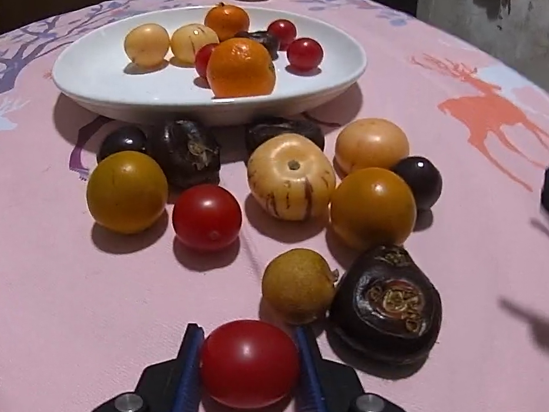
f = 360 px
Which side edge of the image is the white plate located at 112,80 close to, right or left?
left
Pushing the red tomato located at 249,364 away from the dark fruit located at 389,313: right or left, camera view?
left
If the robot grabbed at the view's centre and missed the white plate located at 112,80, which way should the next attempt move, right or left?
left
Sliding the dark fruit located at 389,313 toward the red tomato located at 249,364? Push it left or right, as the camera sees it?
left
